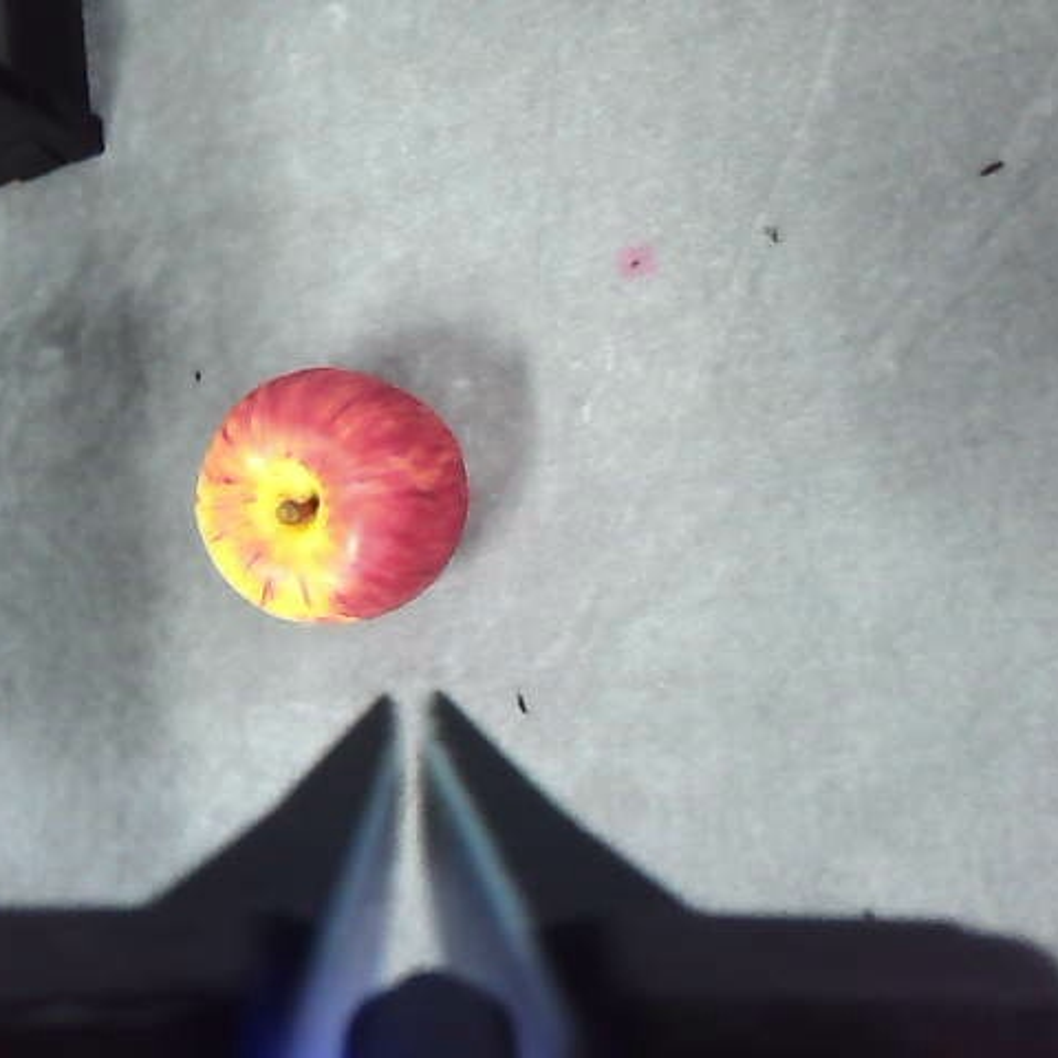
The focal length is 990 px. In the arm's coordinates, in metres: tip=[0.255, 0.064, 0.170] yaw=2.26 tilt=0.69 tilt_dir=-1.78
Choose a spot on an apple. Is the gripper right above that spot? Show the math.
Apple: at (333, 479)
Spot straight below the gripper: (676, 698)
Error right in the picture ≈ -0.071 m
Error up in the picture ≈ 0.055 m
Picture right, in the arm's axes = (cos(yaw), sin(yaw)) = (cos(2.26), sin(2.26)) = (-0.636, 0.772)
Picture up, in the arm's axes = (-sin(yaw), cos(yaw)) = (-0.772, -0.636)
Move = error right × picture right + error up × picture up = -0.071 × (-0.636, 0.772) + 0.055 × (-0.772, -0.636) = (0.003, -0.090) m
Target = tip + move = (0.255, 0.064) + (0.003, -0.090) = (0.258, -0.026) m
Length of the move = √(0.003² + (-0.090)²) = 0.090 m
Lined up (within 0.02 m)? 0.090 ≥ 0.02, so no
